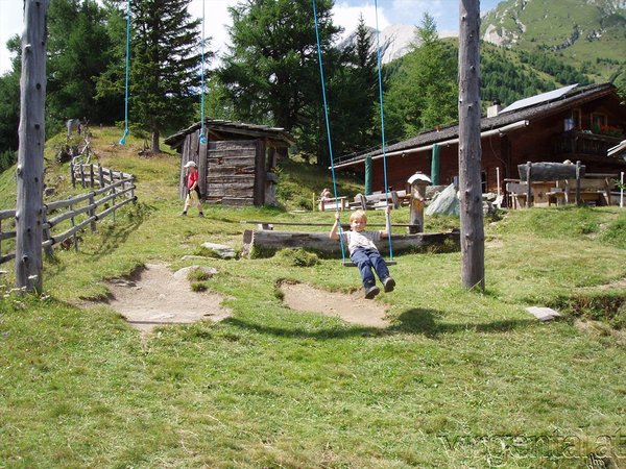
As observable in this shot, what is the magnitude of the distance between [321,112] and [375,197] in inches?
842

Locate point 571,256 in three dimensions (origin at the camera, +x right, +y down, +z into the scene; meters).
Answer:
(5.30, 0.46, 11.80)

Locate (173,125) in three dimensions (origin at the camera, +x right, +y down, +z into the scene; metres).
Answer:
(-9.13, -7.15, 37.66)

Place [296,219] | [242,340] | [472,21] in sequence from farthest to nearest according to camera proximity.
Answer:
1. [296,219]
2. [472,21]
3. [242,340]

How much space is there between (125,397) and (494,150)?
2321 cm

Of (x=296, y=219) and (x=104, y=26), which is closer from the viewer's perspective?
(x=296, y=219)

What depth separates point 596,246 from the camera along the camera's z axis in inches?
523

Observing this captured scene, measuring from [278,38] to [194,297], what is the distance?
38.0 meters

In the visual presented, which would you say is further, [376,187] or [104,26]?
[104,26]

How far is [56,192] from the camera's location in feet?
88.7

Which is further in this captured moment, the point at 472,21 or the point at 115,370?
the point at 472,21

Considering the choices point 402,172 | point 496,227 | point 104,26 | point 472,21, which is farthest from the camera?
point 104,26

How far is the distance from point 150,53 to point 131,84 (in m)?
3.11

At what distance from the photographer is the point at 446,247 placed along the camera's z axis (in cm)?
1386

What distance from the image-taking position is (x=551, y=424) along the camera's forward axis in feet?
17.4

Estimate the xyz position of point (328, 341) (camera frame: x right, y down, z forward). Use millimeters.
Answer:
(188, 1331, 7148)

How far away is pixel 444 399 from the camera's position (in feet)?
18.7

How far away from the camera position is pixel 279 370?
6164mm

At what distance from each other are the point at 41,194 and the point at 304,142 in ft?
117

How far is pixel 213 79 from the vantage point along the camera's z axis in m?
43.3

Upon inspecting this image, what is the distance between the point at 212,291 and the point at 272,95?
36036 mm

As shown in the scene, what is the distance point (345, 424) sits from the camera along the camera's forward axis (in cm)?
507

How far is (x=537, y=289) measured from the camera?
955 cm
